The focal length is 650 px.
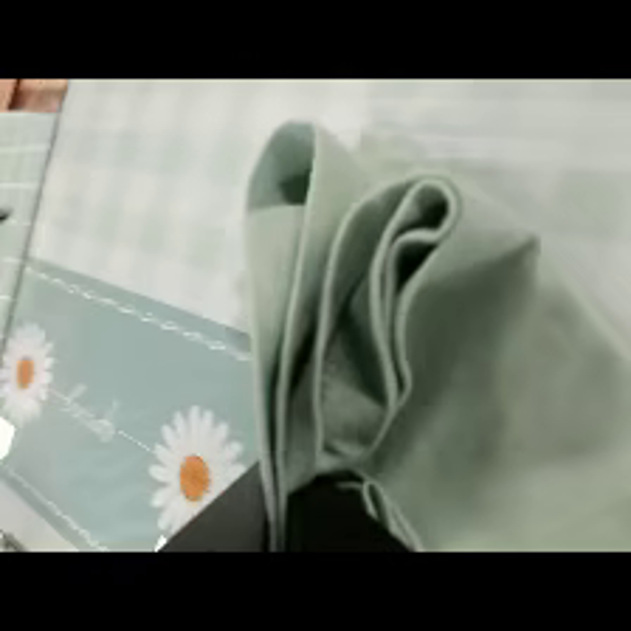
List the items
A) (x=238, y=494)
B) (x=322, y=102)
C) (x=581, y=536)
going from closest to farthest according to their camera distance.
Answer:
1. (x=238, y=494)
2. (x=581, y=536)
3. (x=322, y=102)

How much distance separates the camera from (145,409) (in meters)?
0.609

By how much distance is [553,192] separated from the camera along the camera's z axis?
37.8cm

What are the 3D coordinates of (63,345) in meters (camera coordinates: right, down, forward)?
(-0.236, -0.006, 0.725)

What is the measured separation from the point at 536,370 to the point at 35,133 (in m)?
0.723

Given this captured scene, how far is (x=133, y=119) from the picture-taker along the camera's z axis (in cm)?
69.1

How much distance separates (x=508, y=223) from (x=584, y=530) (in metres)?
0.175

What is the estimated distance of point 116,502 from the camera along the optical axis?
0.620 meters

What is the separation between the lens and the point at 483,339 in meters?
0.380

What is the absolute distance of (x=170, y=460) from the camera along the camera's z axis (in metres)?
0.576

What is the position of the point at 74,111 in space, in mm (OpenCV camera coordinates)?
(-240, -288, 778)

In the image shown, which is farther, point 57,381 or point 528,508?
point 57,381

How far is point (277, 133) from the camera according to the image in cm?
52.8

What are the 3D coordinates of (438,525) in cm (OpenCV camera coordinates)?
(9.5, 10.1, 37.4)

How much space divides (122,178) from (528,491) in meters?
0.519

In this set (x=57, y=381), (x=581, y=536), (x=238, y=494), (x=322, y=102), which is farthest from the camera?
(x=57, y=381)

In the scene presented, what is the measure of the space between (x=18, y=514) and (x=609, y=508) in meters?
0.630

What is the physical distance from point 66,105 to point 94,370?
345 mm

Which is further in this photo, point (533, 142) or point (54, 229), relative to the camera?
point (54, 229)

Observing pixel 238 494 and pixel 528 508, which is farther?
pixel 528 508

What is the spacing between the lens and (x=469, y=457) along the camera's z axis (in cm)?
37.4

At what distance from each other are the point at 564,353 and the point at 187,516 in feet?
1.110

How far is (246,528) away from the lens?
142 mm
